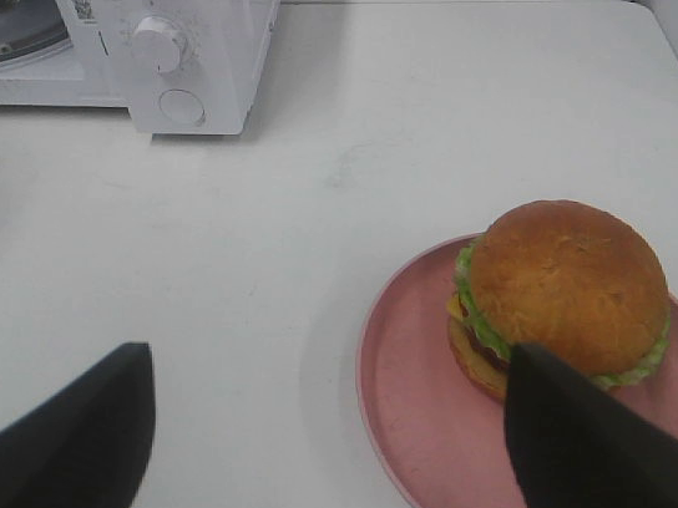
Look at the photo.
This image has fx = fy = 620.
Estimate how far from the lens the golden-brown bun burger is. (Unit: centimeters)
30.7

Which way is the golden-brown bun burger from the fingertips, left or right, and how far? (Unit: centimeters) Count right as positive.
+11.7

